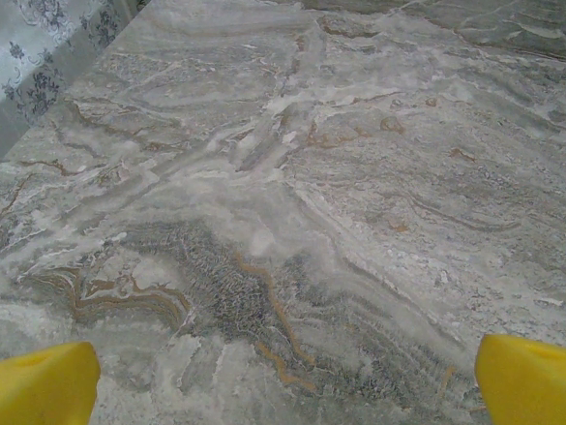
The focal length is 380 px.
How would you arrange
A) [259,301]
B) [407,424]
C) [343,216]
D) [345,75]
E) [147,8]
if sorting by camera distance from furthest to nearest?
[147,8] > [345,75] > [343,216] > [259,301] > [407,424]

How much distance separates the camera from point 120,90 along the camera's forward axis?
0.273 m

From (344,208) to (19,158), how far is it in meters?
0.205

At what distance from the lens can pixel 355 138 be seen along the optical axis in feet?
0.730

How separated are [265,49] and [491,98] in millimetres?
162

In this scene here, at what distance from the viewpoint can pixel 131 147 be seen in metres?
0.233

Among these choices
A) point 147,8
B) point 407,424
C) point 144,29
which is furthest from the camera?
point 147,8

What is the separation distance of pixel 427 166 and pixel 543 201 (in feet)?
0.185

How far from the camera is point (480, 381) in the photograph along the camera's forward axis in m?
0.092

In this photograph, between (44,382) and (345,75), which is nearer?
(44,382)

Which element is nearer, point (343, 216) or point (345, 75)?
point (343, 216)

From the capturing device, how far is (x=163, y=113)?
0.251m

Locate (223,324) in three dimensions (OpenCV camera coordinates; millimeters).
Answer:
(-25, 47, 158)

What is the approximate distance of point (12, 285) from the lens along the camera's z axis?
0.178 m

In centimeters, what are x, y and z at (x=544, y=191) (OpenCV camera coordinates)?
(13.0, -1.1, 18.9)

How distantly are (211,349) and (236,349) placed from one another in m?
0.010

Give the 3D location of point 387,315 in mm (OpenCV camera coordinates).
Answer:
(43, 42, 156)

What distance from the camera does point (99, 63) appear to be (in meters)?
0.299

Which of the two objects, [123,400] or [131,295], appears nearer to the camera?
[123,400]

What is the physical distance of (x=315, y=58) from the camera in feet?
0.913

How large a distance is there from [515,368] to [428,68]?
23.0cm

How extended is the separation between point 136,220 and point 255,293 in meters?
0.078

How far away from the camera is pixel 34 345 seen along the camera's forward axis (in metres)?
0.158
